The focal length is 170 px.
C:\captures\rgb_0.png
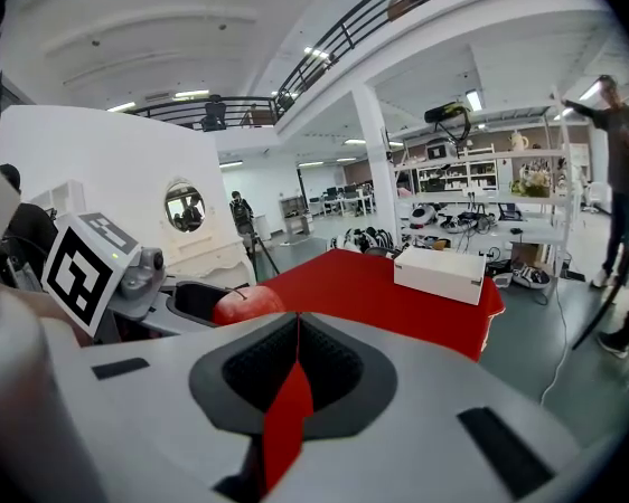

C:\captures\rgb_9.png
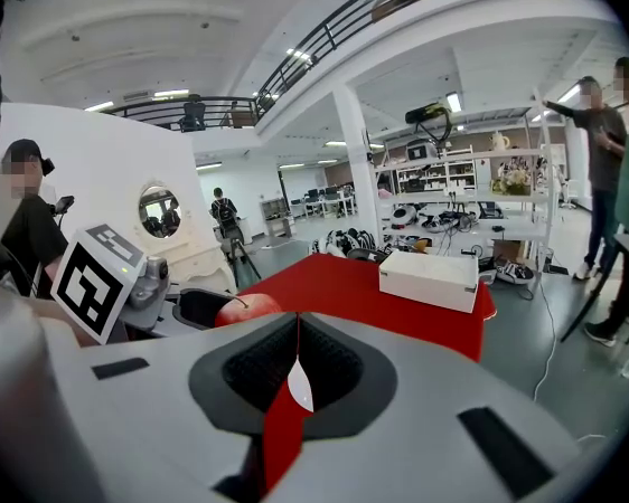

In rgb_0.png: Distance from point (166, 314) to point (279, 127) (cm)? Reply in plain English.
Roughly 424 cm in a straight line.
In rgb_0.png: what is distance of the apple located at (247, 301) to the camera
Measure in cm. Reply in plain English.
Depth: 17 cm.
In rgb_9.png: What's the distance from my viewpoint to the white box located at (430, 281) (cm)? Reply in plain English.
Its depth is about 36 cm.
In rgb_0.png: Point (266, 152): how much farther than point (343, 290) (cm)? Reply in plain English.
The gap is 376 cm.
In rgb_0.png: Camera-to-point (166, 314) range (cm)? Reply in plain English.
11 cm or so.
